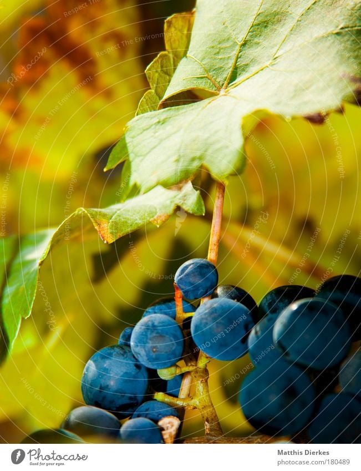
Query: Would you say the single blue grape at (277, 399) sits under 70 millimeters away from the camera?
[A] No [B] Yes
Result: A
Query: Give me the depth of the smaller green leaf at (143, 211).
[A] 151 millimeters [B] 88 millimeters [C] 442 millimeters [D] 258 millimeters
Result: A
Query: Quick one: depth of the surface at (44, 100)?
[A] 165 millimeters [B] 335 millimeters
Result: A
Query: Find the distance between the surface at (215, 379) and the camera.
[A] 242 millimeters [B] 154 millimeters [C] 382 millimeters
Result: B
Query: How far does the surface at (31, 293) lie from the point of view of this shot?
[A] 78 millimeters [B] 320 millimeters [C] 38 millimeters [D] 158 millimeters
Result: D
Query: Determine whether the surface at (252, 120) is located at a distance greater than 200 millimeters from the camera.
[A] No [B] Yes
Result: A
